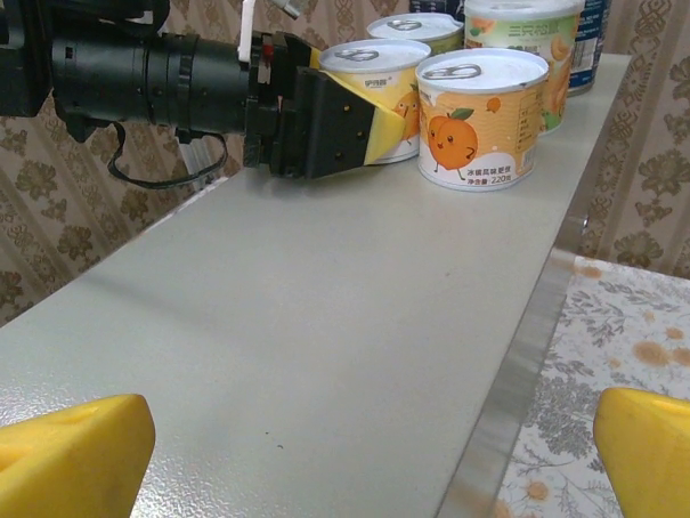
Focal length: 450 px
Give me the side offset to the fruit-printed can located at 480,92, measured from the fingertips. 5.8 cm right.
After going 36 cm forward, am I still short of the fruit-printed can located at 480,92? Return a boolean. False
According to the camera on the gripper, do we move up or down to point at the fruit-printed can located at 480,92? Up.
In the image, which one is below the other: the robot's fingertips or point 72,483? Point 72,483.
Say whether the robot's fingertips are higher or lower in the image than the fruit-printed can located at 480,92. Lower.
